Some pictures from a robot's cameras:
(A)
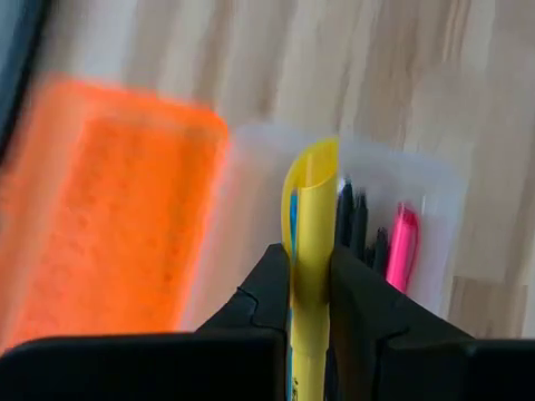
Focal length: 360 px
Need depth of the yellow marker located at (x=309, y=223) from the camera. Around 9.4 cm.
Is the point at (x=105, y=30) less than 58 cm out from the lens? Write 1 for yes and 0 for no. 1
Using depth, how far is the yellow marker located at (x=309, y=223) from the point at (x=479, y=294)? Approximately 17.8 cm.
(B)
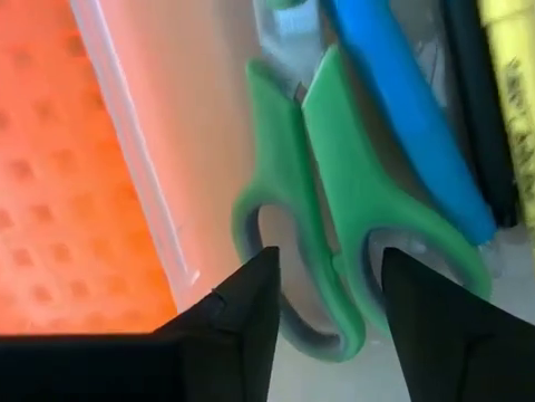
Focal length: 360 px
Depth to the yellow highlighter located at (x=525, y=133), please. I'd estimate 7.7 cm.
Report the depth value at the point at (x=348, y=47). Looks like 8.1 cm.
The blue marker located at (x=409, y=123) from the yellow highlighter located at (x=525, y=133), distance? Around 2.6 cm.
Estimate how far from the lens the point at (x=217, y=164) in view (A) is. 24.2 cm, roughly.
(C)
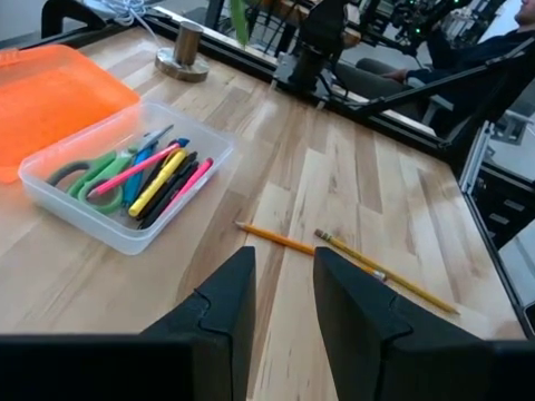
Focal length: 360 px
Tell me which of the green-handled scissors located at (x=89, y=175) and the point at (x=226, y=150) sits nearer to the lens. The green-handled scissors located at (x=89, y=175) sits closer.
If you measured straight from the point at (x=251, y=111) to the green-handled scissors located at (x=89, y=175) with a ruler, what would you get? Straight line: 34.0 cm.
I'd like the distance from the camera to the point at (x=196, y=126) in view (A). The depth is 23.4 cm.
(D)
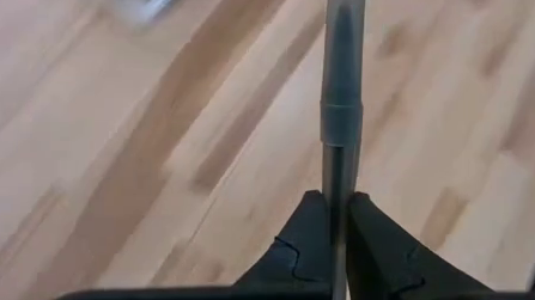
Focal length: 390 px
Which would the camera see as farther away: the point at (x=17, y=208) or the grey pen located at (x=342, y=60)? The point at (x=17, y=208) is the farther one.
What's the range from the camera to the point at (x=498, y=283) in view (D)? It's about 35.9 cm away.
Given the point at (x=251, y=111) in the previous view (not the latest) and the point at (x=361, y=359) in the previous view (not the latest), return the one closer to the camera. Looks like the point at (x=361, y=359) in the previous view (not the latest).
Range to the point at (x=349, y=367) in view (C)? That's 7.8 cm.
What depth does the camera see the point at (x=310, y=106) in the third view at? I'd estimate 75.4 cm.
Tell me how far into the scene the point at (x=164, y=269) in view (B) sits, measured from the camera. It's about 13.9 cm away.
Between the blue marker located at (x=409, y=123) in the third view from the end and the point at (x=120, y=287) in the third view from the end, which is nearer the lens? I'd say the blue marker located at (x=409, y=123) in the third view from the end.
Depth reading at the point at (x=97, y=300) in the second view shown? The point at (x=97, y=300) in the second view shown sits about 15.4 cm away.
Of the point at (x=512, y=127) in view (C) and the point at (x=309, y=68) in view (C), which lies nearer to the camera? It looks like the point at (x=309, y=68) in view (C) is nearer.
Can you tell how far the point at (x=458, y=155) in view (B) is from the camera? Depth: 8.4 cm.
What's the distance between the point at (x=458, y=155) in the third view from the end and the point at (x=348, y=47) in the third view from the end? Best guess: 3.7 cm.
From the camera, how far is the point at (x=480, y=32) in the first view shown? 23.8 cm.
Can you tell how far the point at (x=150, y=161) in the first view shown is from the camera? Maybe 25.4 cm.
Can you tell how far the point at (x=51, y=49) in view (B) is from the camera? About 11.8 cm from the camera.
